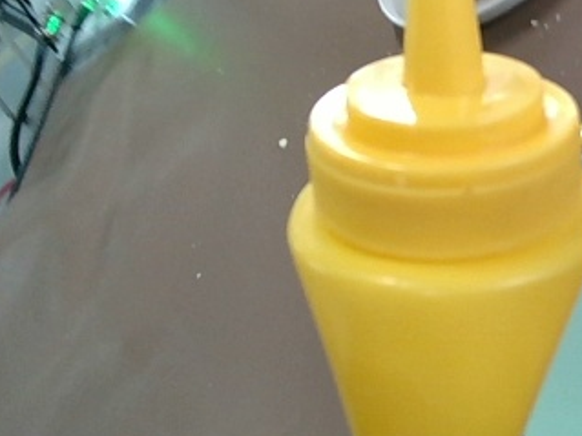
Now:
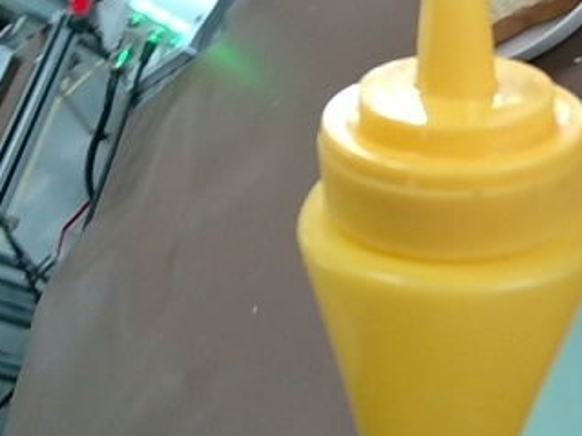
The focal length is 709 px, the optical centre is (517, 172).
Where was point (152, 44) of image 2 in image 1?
[85, 10]
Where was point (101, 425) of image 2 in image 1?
[29, 400]
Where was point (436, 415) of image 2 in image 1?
moved
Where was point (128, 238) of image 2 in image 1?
[59, 209]
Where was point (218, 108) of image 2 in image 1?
[157, 76]
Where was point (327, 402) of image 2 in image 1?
[276, 362]
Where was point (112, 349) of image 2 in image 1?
[41, 322]
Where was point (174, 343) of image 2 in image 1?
[110, 313]
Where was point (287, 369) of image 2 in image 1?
[233, 332]
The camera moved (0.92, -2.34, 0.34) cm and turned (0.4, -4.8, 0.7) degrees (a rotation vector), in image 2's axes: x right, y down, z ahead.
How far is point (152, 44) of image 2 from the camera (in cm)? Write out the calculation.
In image 1: (85, 10)
Lens distortion: small
With the camera's turn undone = (85, 10) rotated by (-0.4, 4.8, -0.7) degrees = (161, 27)
Shift in y = 27 − 44 = -17 px
Pixels from centre = 27 − 172 = -145 px
Depth = (focal length × move down − pixels from centre × move ahead) ÷ shift = (709 × (-2.34) − (-145) × 0.34) ÷ (-17) = (-1659.06 − (-49.3)) ÷ (-17) = -1609.76 ÷ (-17) = 94.7 cm
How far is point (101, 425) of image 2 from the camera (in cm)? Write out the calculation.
In image 1: (29, 400)
Lens distortion: too large to triangulate
Depth by eye ≈ 63.7 cm
